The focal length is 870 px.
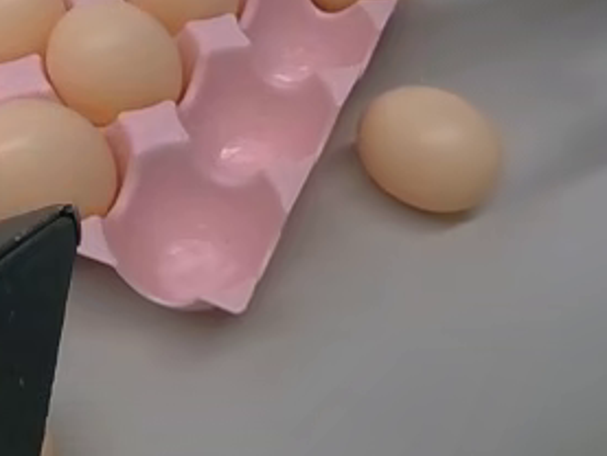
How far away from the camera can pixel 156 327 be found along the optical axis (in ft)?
0.776

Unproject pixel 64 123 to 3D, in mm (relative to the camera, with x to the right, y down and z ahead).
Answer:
(-62, -27, 224)

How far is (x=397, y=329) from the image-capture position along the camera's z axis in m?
0.248

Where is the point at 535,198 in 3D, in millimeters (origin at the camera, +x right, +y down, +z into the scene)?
(77, -10, 291)

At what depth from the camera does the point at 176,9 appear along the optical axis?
26.7 cm

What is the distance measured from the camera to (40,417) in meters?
0.088

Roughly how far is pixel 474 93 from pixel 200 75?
0.114m

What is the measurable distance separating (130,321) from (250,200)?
47 millimetres

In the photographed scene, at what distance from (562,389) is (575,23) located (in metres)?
0.182

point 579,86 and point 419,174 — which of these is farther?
point 579,86

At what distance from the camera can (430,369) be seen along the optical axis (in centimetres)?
24.1

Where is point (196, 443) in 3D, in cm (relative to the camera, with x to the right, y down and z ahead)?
(-2.7, 5.3, 21.6)

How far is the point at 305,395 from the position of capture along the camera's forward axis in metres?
0.229

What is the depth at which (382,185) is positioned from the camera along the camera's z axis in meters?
0.271

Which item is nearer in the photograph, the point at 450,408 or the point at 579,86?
the point at 450,408

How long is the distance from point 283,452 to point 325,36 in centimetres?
14.8

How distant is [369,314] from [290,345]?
2.6 centimetres

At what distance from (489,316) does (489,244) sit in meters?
0.028

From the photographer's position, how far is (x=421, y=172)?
26.0cm

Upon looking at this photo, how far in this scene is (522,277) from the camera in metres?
0.267

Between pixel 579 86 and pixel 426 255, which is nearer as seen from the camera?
pixel 426 255
